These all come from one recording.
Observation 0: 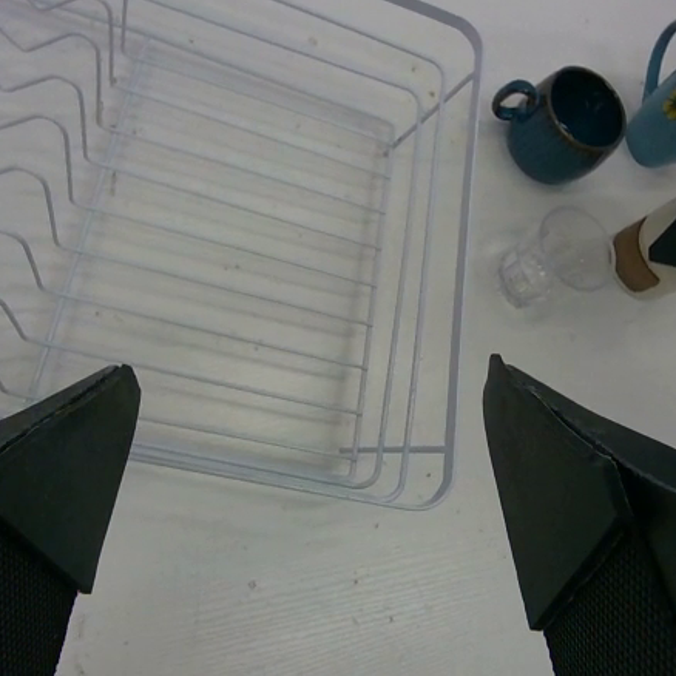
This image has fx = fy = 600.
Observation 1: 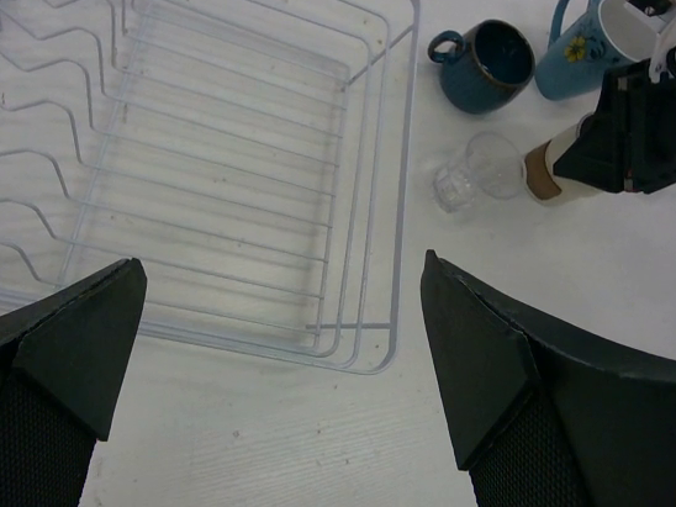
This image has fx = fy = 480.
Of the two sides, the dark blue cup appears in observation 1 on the right.
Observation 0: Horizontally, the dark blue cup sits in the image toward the right.
